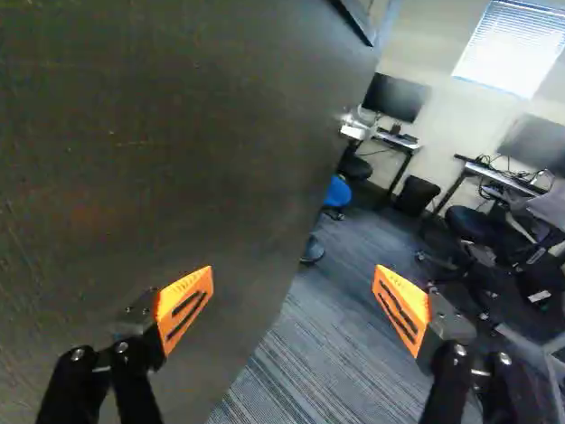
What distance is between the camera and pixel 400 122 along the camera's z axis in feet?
8.30

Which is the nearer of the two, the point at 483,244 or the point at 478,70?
the point at 483,244

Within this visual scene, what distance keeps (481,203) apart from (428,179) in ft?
1.86

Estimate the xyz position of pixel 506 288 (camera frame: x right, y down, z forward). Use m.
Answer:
(1.966, 0.672, 1.760)

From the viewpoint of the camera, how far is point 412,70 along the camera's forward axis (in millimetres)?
2330

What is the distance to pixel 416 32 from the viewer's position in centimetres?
223.7

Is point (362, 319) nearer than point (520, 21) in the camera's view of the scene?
Yes

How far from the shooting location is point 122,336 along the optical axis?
0.350 ft

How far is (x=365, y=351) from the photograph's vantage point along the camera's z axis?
1.05 m

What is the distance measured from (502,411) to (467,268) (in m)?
2.03

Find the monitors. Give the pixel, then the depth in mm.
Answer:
[395,97], 2348 mm

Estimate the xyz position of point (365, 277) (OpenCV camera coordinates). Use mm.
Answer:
(595, 466, 1503)

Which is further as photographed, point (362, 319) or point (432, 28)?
point (432, 28)

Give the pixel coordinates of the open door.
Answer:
(153, 158)

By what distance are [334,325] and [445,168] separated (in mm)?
2250

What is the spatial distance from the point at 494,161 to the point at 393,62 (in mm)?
1486

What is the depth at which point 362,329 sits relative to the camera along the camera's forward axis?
115.3 cm

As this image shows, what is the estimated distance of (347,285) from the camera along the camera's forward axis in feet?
4.60

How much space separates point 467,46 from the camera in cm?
201.3

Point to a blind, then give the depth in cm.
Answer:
(513,46), 181.2 cm
